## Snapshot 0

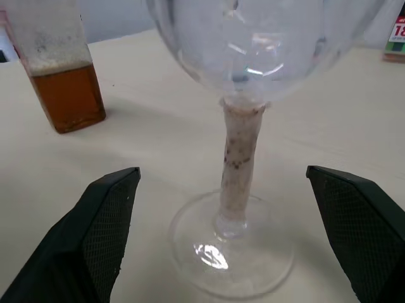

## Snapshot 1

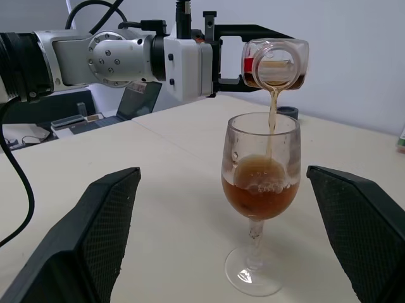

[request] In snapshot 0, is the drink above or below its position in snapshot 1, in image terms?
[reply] above
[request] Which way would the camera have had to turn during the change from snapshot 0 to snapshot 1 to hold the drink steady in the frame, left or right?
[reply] right
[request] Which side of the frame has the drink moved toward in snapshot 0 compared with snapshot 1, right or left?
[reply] left
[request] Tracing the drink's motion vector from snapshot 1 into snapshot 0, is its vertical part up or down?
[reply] up
